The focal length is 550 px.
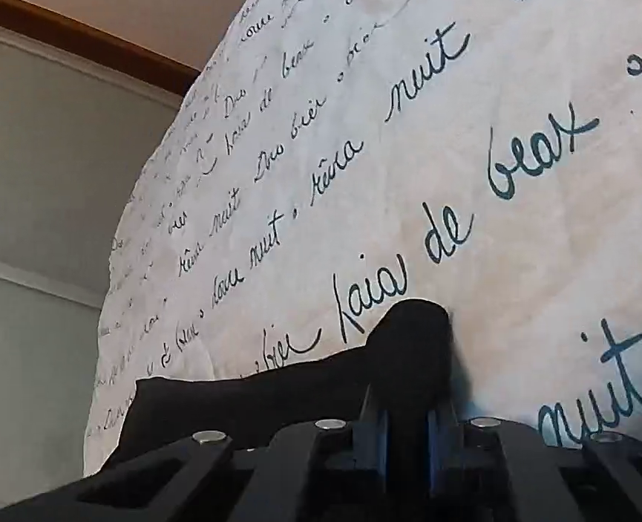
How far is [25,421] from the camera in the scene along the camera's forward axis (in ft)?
3.07

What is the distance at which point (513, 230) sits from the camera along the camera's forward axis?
0.452 feet

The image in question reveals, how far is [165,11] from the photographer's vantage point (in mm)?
1475

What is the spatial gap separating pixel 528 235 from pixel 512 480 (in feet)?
0.25

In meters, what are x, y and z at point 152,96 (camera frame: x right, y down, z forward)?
(-0.528, -0.499, 1.599)

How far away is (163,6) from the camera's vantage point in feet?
4.77

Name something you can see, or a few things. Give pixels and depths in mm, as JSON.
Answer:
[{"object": "pants", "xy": [413, 333], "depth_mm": 146}]

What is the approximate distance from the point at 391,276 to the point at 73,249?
1.18 m

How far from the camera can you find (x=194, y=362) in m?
0.35

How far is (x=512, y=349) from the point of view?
0.417 ft

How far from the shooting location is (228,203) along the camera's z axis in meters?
0.38

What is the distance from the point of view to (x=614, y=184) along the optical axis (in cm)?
11.2

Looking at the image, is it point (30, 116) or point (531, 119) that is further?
point (30, 116)

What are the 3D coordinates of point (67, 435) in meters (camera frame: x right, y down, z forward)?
(-0.507, 0.333, 0.971)

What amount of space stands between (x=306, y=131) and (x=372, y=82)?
0.07m

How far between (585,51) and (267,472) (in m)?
0.13

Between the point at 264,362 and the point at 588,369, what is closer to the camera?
the point at 588,369

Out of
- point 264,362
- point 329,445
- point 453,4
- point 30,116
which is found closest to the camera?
point 329,445
